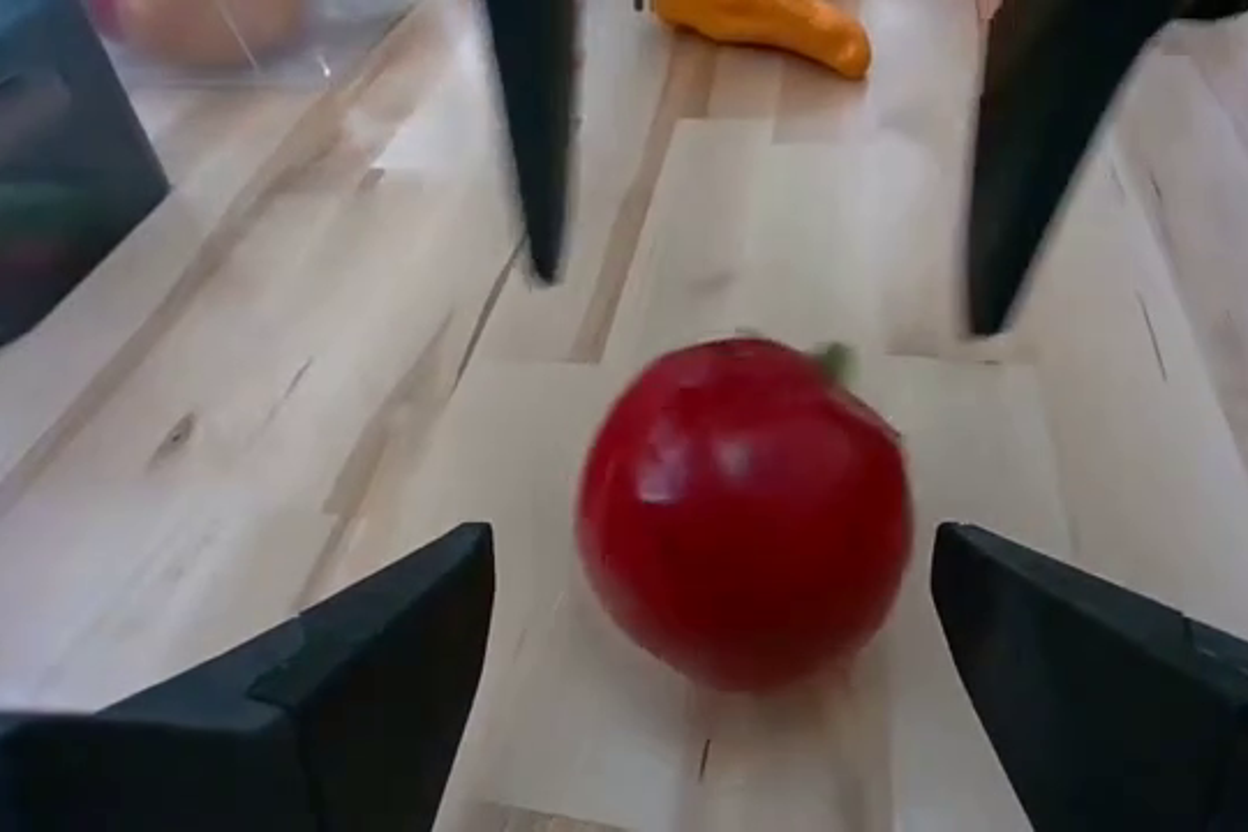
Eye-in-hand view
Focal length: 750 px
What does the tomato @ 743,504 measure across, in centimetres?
6.3 centimetres.
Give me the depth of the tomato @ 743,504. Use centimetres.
12.1 centimetres.
